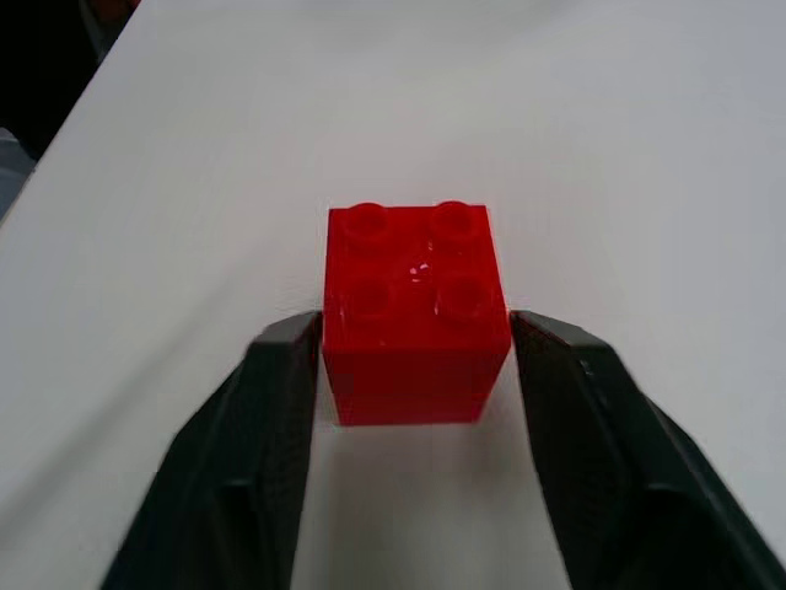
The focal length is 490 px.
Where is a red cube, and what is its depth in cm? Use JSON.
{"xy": [415, 315], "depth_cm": 8.7}
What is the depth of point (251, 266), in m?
0.127
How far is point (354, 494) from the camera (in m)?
0.097
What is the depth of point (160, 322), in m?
0.120
